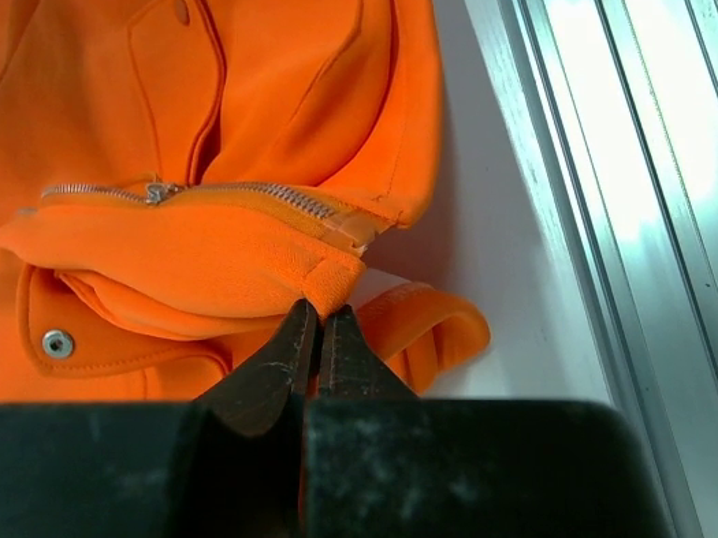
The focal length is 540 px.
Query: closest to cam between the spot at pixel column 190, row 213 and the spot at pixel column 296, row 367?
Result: The spot at pixel column 296, row 367
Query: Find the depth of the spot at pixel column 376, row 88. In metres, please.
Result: 0.229 m
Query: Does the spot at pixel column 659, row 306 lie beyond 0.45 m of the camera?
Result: No
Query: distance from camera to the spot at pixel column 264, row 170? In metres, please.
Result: 0.247 m
